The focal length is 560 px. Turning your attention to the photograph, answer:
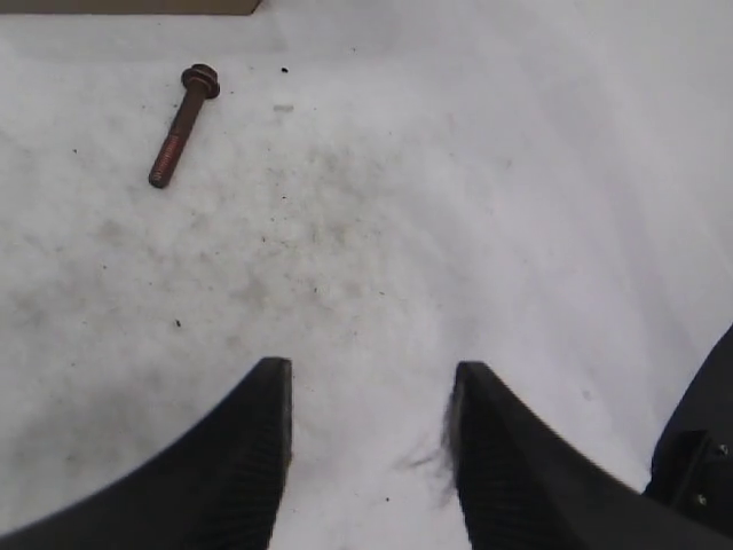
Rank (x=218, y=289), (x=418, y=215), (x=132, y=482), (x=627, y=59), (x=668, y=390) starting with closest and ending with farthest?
(x=132, y=482) < (x=218, y=289) < (x=418, y=215) < (x=668, y=390) < (x=627, y=59)

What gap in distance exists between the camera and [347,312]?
317 millimetres

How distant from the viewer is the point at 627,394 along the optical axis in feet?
1.458

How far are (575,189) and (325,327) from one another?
314 mm

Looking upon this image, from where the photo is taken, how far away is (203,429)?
0.086 meters

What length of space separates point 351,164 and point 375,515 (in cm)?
20.3

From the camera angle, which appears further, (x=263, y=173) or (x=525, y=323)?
(x=525, y=323)

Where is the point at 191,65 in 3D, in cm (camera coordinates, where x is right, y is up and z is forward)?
(-9.7, 10.3, 31.6)

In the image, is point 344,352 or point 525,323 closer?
point 344,352

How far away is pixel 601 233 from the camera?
20.27 inches

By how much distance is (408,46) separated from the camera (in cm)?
44.6

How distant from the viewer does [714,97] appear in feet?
2.018

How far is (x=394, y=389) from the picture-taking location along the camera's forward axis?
31.6 cm

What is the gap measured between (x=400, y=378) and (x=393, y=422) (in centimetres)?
2.5

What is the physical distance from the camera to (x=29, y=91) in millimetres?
258

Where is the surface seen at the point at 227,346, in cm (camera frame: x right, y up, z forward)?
(-6.6, -4.6, 26.9)

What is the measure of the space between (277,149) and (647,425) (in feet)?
1.159

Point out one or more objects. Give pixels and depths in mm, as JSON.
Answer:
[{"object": "bare bolt", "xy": [184, 127], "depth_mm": 289}]
